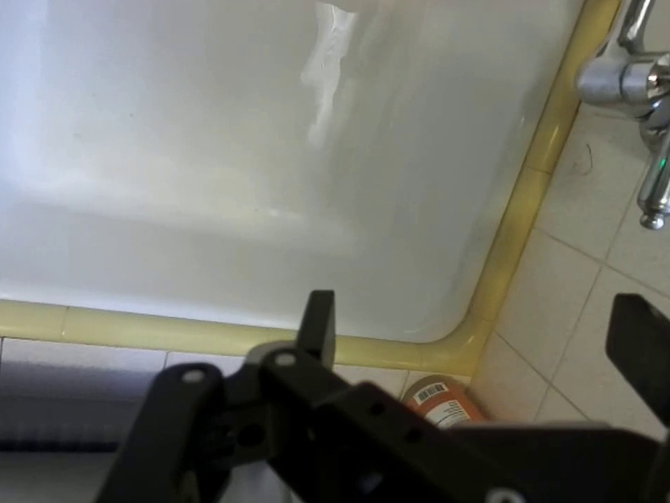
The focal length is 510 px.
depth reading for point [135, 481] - 0.08 metres
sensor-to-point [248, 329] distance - 0.44 metres
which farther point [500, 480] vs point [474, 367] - Point [474, 367]
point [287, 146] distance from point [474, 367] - 0.30 metres
